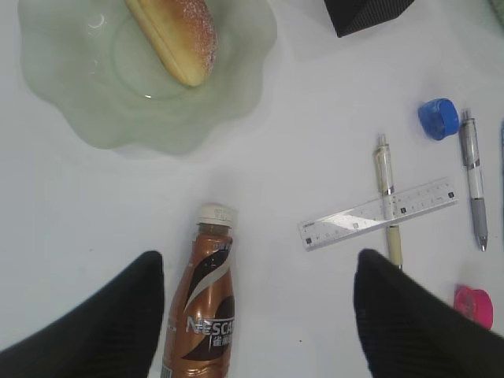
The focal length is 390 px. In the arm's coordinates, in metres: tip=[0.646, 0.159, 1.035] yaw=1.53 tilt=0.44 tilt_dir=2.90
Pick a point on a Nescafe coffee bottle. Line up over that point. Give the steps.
Nescafe coffee bottle: pixel (201, 311)
Spot straight below the gripper: (231, 227)
Error right in the picture ≈ -0.025 m
Error up in the picture ≈ -0.068 m
Picture right, in the arm's axes = (cos(yaw), sin(yaw)) = (cos(1.53), sin(1.53)) = (0.041, 0.999)
Picture up, in the arm's axes = (-sin(yaw), cos(yaw)) = (-0.999, 0.041)
Move = error right × picture right + error up × picture up = -0.025 × (0.041, 0.999) + (-0.068) × (-0.999, 0.041) = (0.067, -0.028) m
Goal = tip + move = (0.646, 0.159) + (0.067, -0.028) = (0.713, 0.131) m
Length of the move = √(0.067² + (-0.028)²) = 0.073 m
Lined up already (within 0.02 m)? 0.073 ≥ 0.02, so no
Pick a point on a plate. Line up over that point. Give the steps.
Plate: pixel (90, 62)
Spot straight below the gripper: (231, 227)
Error right in the picture ≈ -0.136 m
Error up in the picture ≈ 0.157 m
Picture right, in the arm's axes = (cos(yaw), sin(yaw)) = (cos(1.53), sin(1.53)) = (0.041, 0.999)
Picture up, in the arm's axes = (-sin(yaw), cos(yaw)) = (-0.999, 0.041)
Move = error right × picture right + error up × picture up = -0.136 × (0.041, 0.999) + 0.157 × (-0.999, 0.041) = (-0.162, -0.129) m
Goal = tip + move = (0.646, 0.159) + (-0.162, -0.129) = (0.484, 0.030) m
Length of the move = √((-0.162)² + (-0.129)²) = 0.207 m
Lined up already (within 0.02 m)? 0.207 ≥ 0.02, so no
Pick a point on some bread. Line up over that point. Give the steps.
Bread: pixel (177, 27)
Spot straight below the gripper: (231, 227)
Error right in the picture ≈ -0.049 m
Error up in the picture ≈ 0.173 m
Picture right, in the arm's axes = (cos(yaw), sin(yaw)) = (cos(1.53), sin(1.53)) = (0.041, 0.999)
Picture up, in the arm's axes = (-sin(yaw), cos(yaw)) = (-0.999, 0.041)
Move = error right × picture right + error up × picture up = -0.049 × (0.041, 0.999) + 0.173 × (-0.999, 0.041) = (-0.175, -0.042) m
Goal = tip + move = (0.646, 0.159) + (-0.175, -0.042) = (0.471, 0.117) m
Length of the move = √((-0.175)² + (-0.042)²) = 0.180 m
Lined up already (within 0.02 m)? 0.180 ≥ 0.02, so no
